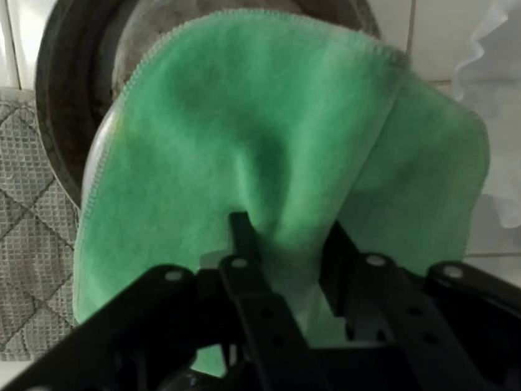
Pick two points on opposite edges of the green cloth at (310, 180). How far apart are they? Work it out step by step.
Actual size ≈ 13.2 cm
Endpoints: (102, 158), (476, 198)
Apparent size = √((476 − 102)² + (198 − 158)²) = 376 px
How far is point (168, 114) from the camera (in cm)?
14.5
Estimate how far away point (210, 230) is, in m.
0.159
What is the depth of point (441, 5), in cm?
24.5
